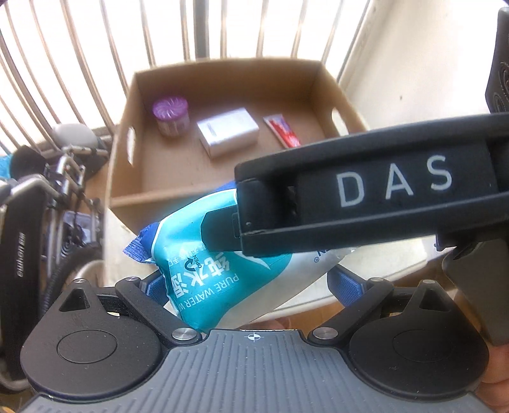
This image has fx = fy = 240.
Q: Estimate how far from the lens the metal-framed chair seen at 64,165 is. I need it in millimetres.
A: 488 millimetres
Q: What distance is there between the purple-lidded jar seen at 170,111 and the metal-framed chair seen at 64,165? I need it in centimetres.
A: 39.1 centimetres
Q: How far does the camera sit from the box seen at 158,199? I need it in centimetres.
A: 24.5 centimetres
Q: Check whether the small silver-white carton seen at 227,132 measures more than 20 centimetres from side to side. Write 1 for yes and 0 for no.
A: 0
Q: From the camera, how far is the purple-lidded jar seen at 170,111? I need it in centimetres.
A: 37.9 centimetres
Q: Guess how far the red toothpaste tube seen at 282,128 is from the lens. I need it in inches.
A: 16.7 inches
